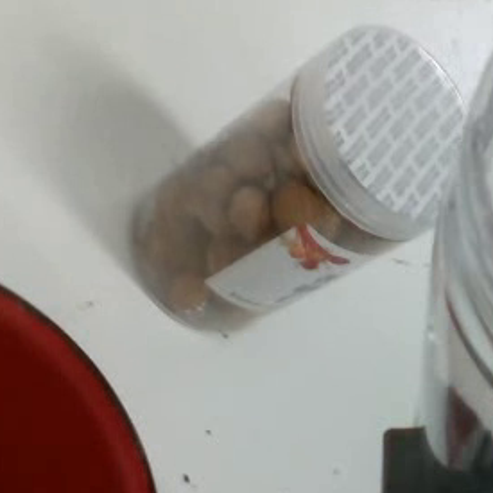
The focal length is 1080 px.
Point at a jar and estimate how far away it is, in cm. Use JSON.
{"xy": [330, 171], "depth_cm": 31.7}
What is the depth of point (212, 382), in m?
0.40
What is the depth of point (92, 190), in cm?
39.4
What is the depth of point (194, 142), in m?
0.43
